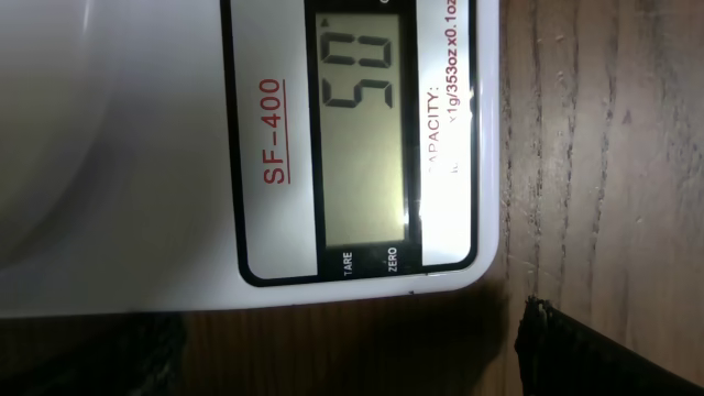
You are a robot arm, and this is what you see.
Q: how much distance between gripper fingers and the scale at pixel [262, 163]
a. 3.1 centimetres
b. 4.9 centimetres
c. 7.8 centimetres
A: b.
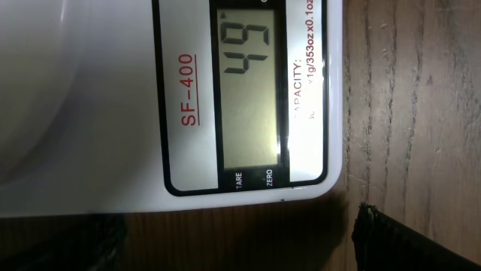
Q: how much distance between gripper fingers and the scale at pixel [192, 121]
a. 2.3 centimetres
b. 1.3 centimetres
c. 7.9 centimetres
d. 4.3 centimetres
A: d.
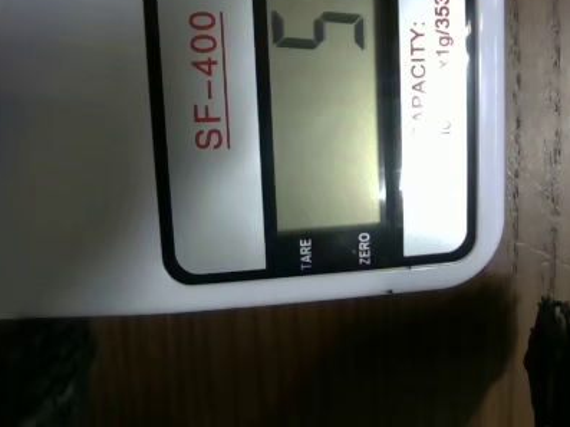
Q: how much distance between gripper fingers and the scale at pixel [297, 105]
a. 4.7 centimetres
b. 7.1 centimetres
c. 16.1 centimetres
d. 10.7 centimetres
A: a.
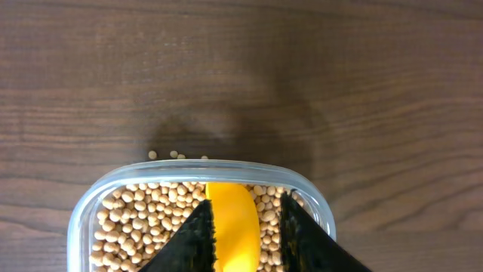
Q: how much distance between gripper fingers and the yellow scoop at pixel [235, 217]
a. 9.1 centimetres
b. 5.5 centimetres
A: b.
